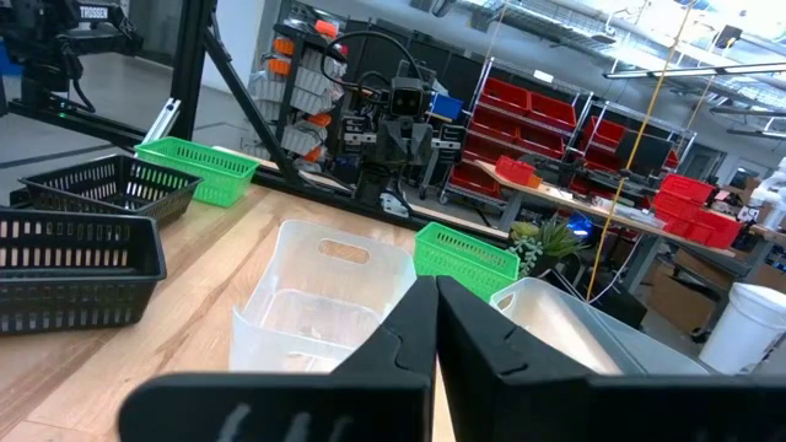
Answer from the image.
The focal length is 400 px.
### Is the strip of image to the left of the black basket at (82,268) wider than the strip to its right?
no

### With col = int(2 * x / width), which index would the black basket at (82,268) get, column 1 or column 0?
column 0

